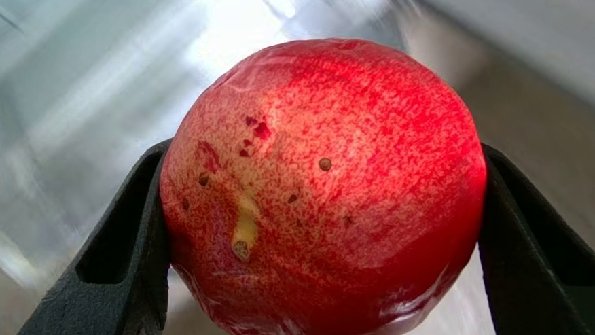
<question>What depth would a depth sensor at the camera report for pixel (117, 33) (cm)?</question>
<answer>53.9</answer>
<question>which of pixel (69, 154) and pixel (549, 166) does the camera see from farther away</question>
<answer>pixel (549, 166)</answer>
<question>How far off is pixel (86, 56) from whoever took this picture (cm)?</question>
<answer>54.1</answer>
